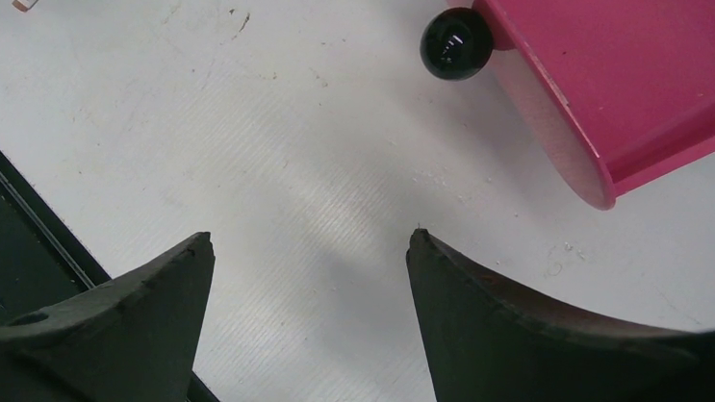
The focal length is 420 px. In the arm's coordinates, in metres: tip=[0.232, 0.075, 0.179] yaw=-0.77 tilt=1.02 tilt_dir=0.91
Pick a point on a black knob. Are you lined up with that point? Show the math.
Black knob: pixel (458, 39)
Going straight down, the gripper lands at: (351, 243)
Gap right in the image ≈ 0.059 m
Gap up in the image ≈ 0.083 m
Image right, in the arm's axes = (cos(yaw), sin(yaw)) = (cos(-0.77), sin(-0.77)) = (0.718, -0.696)
Image up, in the arm's axes = (-sin(yaw), cos(yaw)) = (0.696, 0.718)
Move = gap right * image right + gap up * image up = 0.059 * (0.718, -0.696) + 0.083 * (0.696, 0.718) = (0.100, 0.019) m
Goal = tip + move = (0.232, 0.075) + (0.100, 0.019) = (0.332, 0.094) m
Distance to move = sqrt(0.100^2 + 0.019^2) = 0.102 m
Lined up (within 0.02 m)? 0.102 >= 0.02, so no
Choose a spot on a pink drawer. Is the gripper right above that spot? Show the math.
Pink drawer: pixel (602, 24)
Going straight down, the gripper lands at: (351, 243)
Gap right in the image ≈ 0.126 m
Gap up in the image ≈ 0.096 m
Image right, in the arm's axes = (cos(yaw), sin(yaw)) = (cos(-0.77), sin(-0.77)) = (0.718, -0.696)
Image up, in the arm's axes = (-sin(yaw), cos(yaw)) = (0.696, 0.718)
Move = gap right * image right + gap up * image up = 0.126 * (0.718, -0.696) + 0.096 * (0.696, 0.718) = (0.157, -0.019) m
Goal = tip + move = (0.232, 0.075) + (0.157, -0.019) = (0.389, 0.056) m
Distance to move = sqrt(0.157^2 + (-0.019)^2) = 0.158 m
Lined up (within 0.02 m)? 0.158 >= 0.02, so no
